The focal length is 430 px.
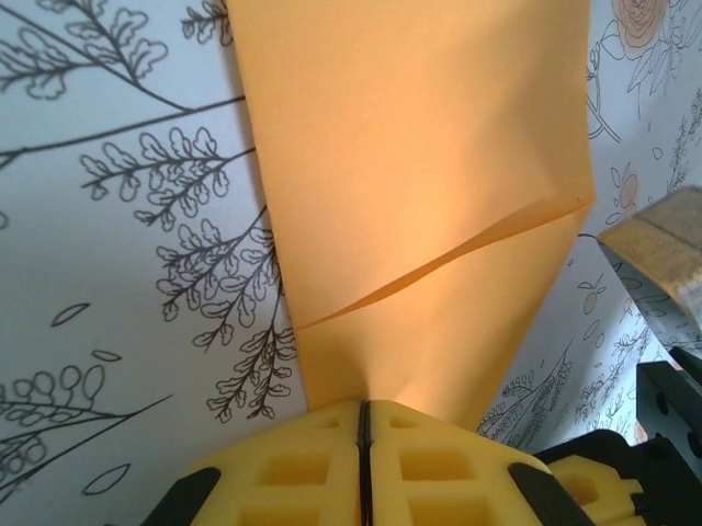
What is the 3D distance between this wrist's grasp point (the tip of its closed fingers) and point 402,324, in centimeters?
2.3

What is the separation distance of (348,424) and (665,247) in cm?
7.2

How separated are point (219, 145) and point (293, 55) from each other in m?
0.019

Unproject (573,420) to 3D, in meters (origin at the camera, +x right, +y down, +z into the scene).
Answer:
(0.085, 0.061, 0.166)

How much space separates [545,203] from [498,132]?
30 millimetres

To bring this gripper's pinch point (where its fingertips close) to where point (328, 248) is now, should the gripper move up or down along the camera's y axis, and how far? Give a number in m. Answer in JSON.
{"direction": "up", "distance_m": 0.037}

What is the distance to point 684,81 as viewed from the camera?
162mm

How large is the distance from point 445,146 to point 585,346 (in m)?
0.109

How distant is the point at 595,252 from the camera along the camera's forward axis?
147 mm

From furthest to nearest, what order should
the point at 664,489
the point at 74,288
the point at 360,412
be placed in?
the point at 664,489 > the point at 360,412 > the point at 74,288

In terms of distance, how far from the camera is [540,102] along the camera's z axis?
4.21 inches

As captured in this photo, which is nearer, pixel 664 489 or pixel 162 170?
pixel 162 170

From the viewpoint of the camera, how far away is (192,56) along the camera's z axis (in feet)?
0.196

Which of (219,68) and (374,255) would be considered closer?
(219,68)

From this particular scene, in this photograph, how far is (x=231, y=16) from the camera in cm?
6.2

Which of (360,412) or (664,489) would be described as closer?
(360,412)

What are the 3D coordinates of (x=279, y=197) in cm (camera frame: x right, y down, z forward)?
(-1.3, -1.1, 7.2)

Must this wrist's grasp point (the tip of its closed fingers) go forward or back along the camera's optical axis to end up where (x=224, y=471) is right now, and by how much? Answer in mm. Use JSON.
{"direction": "back", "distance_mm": 31}

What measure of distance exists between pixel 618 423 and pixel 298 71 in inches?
8.35

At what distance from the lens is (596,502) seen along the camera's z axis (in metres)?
0.105

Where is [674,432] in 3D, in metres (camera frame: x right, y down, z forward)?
(0.089, 0.047, 0.119)

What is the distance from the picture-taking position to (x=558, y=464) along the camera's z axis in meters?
0.120

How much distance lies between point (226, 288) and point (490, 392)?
0.290 ft

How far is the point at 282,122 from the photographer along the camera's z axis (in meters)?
0.070

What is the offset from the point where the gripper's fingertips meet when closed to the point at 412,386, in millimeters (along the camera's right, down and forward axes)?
(12, -5, 7)

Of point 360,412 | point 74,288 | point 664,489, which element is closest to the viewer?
point 74,288

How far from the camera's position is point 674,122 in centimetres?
16.4
